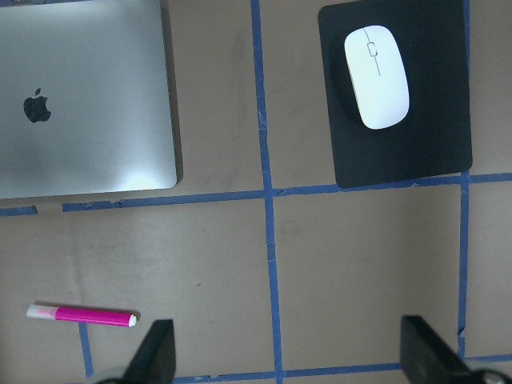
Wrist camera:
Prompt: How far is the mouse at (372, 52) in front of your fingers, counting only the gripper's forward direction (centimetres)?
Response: 25.9 centimetres

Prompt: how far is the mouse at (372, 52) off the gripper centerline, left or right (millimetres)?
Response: 112 millimetres to the right

